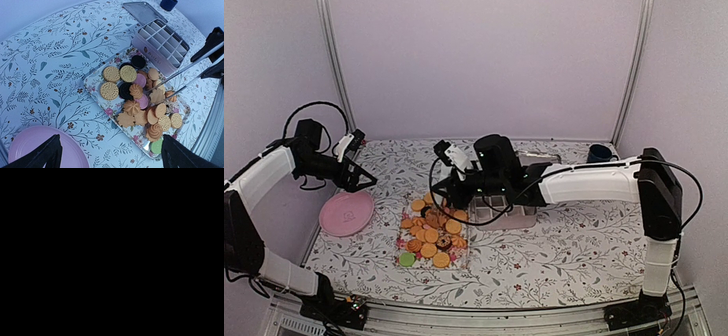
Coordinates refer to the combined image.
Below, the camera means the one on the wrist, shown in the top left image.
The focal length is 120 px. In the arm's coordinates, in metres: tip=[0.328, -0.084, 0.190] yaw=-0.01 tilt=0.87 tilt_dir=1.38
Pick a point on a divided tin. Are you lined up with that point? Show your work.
Divided tin: at (162, 40)
Where the gripper would land if lowered vertically: (95, 134)
Gap right in the image: about 0.211 m
Gap up in the image: about 0.291 m
Image right, in the arm's axes = (cos(yaw), sin(yaw)) = (cos(-0.01), sin(-0.01)) = (1.000, -0.010)
Image up, in the arm's axes = (-sin(yaw), cos(yaw)) = (0.010, 1.000)
Move = gap right * image right + gap up * image up = 0.211 * (1.000, -0.010) + 0.291 * (0.010, 1.000) = (0.214, 0.289) m
Target = tip + move = (0.328, -0.084) + (0.214, 0.289) = (0.542, 0.205) m
Distance to move = sqrt(0.214^2 + 0.289^2) = 0.360 m
Lined up (within 0.02 m)? 0.360 >= 0.02, so no
